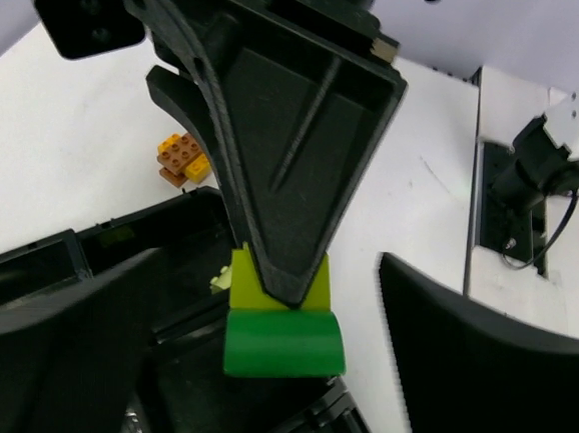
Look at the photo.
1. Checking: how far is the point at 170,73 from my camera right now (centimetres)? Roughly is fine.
18 centimetres
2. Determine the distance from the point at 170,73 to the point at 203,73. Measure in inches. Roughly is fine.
2 inches
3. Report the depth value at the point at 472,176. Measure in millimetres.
594 millimetres
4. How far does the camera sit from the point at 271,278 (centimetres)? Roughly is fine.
12 centimetres
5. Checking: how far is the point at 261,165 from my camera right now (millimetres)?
126 millimetres
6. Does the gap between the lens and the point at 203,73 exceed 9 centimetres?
Yes
